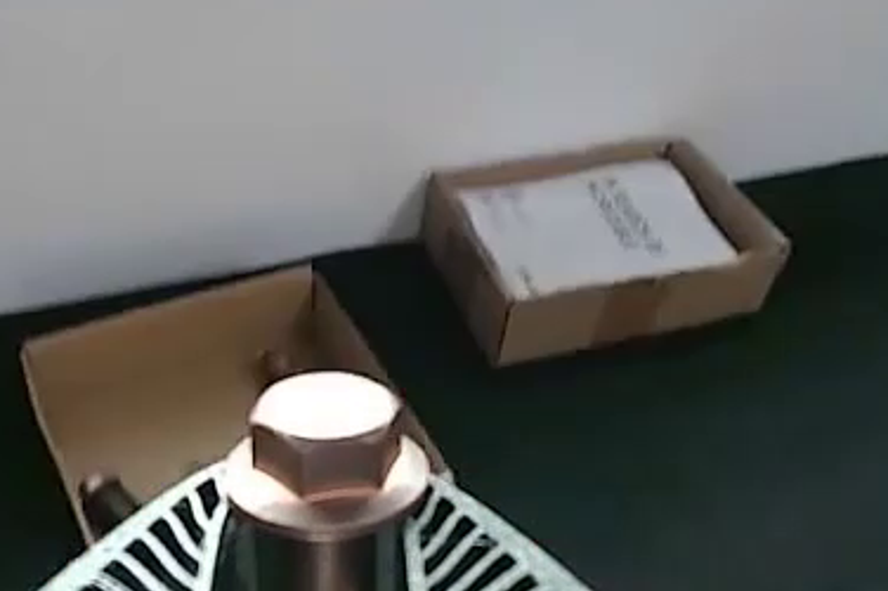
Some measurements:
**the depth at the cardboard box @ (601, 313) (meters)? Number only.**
0.580

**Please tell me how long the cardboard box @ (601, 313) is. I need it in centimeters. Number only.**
18.9

